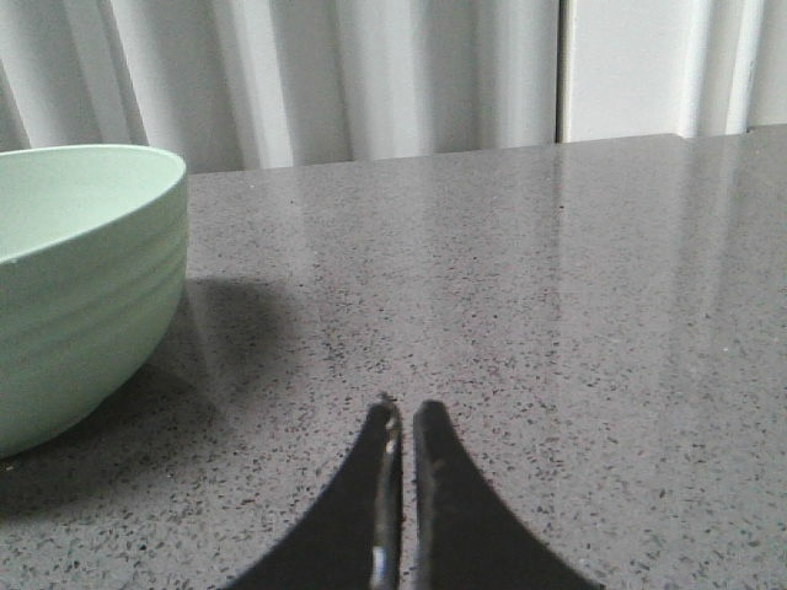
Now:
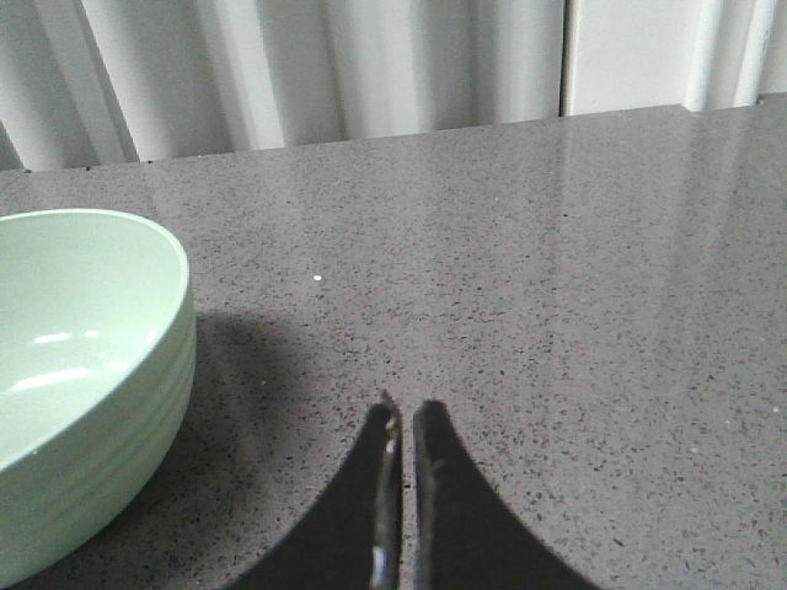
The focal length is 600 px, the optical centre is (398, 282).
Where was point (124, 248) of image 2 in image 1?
[126, 179]
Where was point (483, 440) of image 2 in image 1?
[474, 366]
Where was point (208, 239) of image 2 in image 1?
[211, 227]
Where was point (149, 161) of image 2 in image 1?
hidden
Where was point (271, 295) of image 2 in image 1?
[268, 265]
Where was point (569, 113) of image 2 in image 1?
[566, 140]
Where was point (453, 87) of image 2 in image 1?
[455, 114]
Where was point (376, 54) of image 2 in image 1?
[383, 80]
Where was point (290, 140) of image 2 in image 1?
[299, 160]
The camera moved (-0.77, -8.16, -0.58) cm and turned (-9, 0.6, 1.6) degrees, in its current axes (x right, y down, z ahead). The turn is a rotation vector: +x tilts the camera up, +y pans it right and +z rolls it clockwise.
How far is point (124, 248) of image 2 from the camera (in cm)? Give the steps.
Same point in image 1: (126, 179)
Lens distortion: small
Corrected for the turn = (126, 179) rotated by (9, -0.6, -1.6) degrees = (103, 86)
Shift in y = 86 − 248 = -162 px
Pixels from centre = 86 − 282 = -196 px
Depth = (focal length × move down − pixels from centre × move ahead) / shift = (600 × (-8.16) − (-196) × (-0.58)) / (-162) = (-4896 − 113.68) / (-162) = -5009.68 / (-162) = 30.9 cm
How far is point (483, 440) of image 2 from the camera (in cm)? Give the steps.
Same point in image 1: (474, 366)
Lens distortion: small
Corrected for the turn = (474, 366) rotated by (9, -0.6, -1.6) degrees = (468, 269)
Shift in y = 269 − 440 = -171 px
Pixels from centre = 269 − 282 = -13 px
Depth = (focal length × move down − pixels from centre × move ahead) / shift = (600 × (-8.16) − (-13) × (-0.58)) / (-171) = (-4896 − 7.54) / (-171) = -4903.54 / (-171) = 28.7 cm
